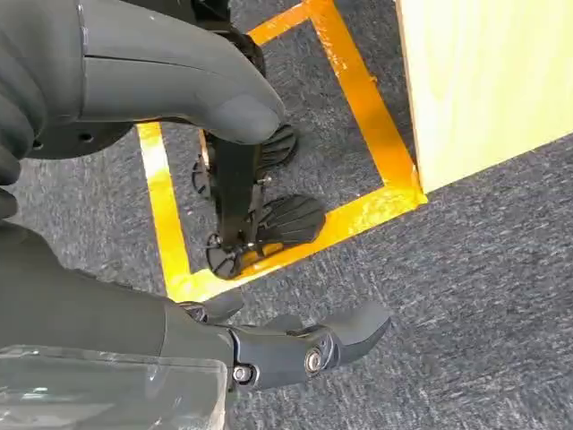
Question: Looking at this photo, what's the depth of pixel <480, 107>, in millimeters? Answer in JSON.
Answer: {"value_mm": 487}

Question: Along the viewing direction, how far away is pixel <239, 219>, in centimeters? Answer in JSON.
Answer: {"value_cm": 61.4}

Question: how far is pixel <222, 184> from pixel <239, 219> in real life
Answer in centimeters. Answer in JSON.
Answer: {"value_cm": 11.6}

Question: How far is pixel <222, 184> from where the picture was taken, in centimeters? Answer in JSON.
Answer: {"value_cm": 50.8}

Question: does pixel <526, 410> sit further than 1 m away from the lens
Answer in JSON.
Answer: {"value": false}

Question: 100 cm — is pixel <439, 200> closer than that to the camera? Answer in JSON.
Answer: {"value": true}

